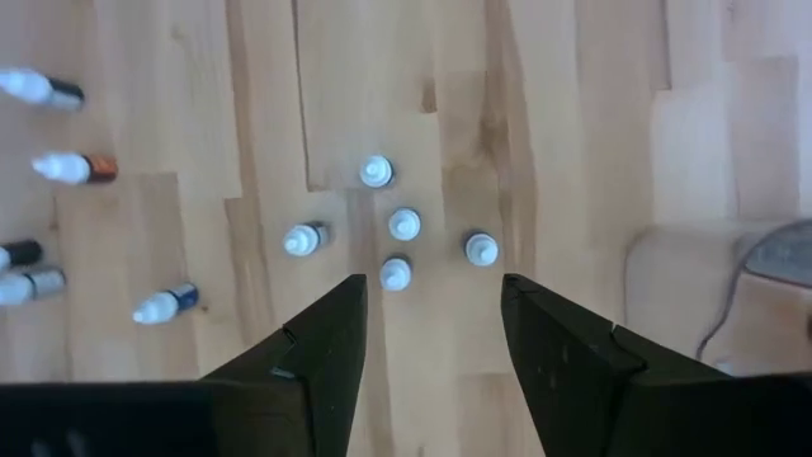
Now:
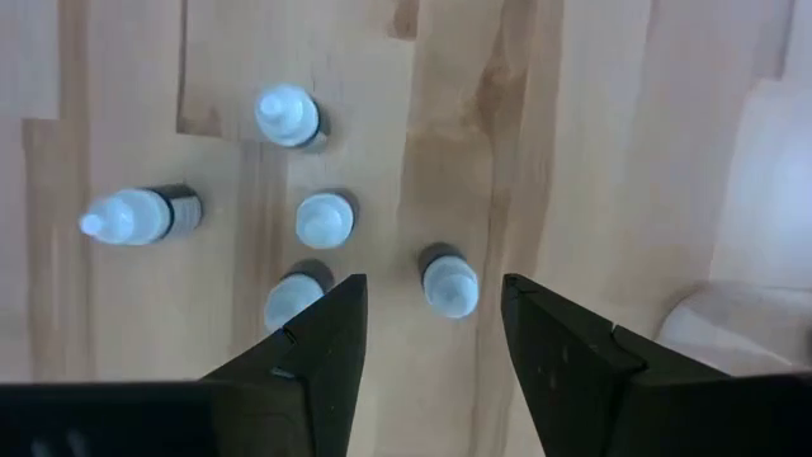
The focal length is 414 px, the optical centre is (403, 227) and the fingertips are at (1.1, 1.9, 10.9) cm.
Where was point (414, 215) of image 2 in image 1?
[454, 213]
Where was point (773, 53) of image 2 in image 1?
[661, 73]
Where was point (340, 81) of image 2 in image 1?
[397, 144]
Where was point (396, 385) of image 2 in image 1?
[459, 321]
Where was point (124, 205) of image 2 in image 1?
[301, 232]
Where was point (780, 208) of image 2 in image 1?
[694, 170]
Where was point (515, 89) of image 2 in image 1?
[502, 128]
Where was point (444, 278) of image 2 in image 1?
[477, 243]
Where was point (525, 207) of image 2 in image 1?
[522, 197]
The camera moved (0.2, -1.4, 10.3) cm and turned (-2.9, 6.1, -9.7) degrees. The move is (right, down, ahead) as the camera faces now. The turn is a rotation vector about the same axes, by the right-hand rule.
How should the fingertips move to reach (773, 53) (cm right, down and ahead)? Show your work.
Same point in image 1: (661, 73)
Lens distortion: small
Corrected for the turn = (661, 73) rotated by (2.9, -6.1, 9.7) degrees = (630, 99)
Shift in x = 630 − 773 = -143 px
Pixels from centre = 630 − 403 = 227 px
Depth = (focal length × move right − pixels from centre × move ahead) / shift = (414 × 0.2 − 227 × 10.3) / (-143) = (82.8 − 2338.1) / (-143) = -2255.3 / (-143) = 15.8 cm
Right of the camera ≈ 14.3 cm
Down from the camera ≈ -6.7 cm
From the fingertips = (right, down, depth) − fingertips = (14.3, -6.7, 15.8) − (1.1, 1.9, 10.9) = (13.2, -8.6, 4.9) cm
Would the fingertips close on that exact spot? no
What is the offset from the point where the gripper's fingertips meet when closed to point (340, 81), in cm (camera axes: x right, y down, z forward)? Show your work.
Same point in image 1: (397, 144)
Lens distortion: small
Corrected for the turn = (397, 144) rotated by (2.9, -6.1, 9.7) degrees = (369, 118)
Shift in y = 118 − 81 = 37 px
Pixels from centre = 118 − 227 = -109 px
Depth = (focal length × move down − pixels from centre × move ahead) / shift = (414 × (-1.4) − (-109) × 10.3) / 37 = (-579.6 − (-1122.7)) / 37 = 543.1 / 37 = 14.7 cm
Right of the camera = (x − centre x) × depth / focal length = (340 − 403) × 14.7 / 414 = -2.2 cm
Down from the camera = (y − centre y) × depth / focal length = (81 − 227) × 14.7 / 414 = -5.2 cm
From the fingertips = (right, down, depth) − fingertips = (-2.2, -5.2, 14.7) − (1.1, 1.9, 10.9) = (-3.3, -7.1, 3.8) cm
Would the fingertips close on that exact spot? no
